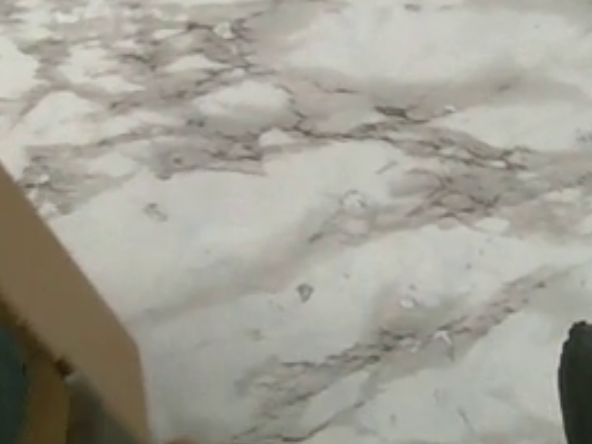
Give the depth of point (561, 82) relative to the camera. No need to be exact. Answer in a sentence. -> I'd say 42 centimetres.
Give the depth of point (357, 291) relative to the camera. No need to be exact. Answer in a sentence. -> I'd say 38 centimetres.
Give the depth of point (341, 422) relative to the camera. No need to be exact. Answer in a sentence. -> I'd say 36 centimetres.
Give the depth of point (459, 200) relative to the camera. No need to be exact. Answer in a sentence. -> I'd say 40 centimetres.
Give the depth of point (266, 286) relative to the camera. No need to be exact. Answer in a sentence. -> I'd say 39 centimetres.
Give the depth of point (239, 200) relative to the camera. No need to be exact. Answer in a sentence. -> I'd say 42 centimetres.
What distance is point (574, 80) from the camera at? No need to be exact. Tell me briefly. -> 41 centimetres or so.
